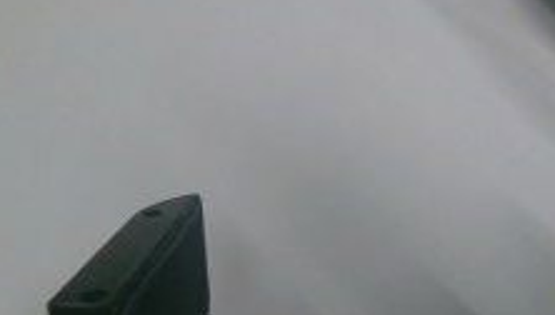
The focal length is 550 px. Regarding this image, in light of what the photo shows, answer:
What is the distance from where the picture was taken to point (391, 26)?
0.164 m

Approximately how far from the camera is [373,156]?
0.457 feet

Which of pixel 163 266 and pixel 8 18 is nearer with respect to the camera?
pixel 163 266

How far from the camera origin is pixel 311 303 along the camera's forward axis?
0.119 m

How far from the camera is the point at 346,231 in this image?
0.421 ft

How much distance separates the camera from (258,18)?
16.7 centimetres

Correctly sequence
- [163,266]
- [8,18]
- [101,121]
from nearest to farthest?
[163,266], [101,121], [8,18]

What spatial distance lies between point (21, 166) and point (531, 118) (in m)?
0.133

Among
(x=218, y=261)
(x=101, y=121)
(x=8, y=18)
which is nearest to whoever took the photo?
(x=218, y=261)

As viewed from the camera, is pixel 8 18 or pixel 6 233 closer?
pixel 6 233

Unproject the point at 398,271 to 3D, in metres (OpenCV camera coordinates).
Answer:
(0.028, 0.026, 0.122)

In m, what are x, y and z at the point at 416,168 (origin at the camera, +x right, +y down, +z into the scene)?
(0.036, 0.003, 0.137)

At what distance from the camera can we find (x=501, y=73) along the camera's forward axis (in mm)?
153

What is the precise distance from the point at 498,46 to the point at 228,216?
9.6cm

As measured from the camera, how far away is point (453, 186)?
134mm

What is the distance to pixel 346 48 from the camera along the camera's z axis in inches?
6.27

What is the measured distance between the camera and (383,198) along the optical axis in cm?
13.2

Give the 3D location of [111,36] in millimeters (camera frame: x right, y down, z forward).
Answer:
(-47, -34, 164)

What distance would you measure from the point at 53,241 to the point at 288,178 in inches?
2.20

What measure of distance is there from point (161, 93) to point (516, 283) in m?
0.103

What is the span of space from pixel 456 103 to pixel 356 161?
0.035 meters

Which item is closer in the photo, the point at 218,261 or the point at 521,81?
the point at 218,261

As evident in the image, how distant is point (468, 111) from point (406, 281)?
0.176 feet
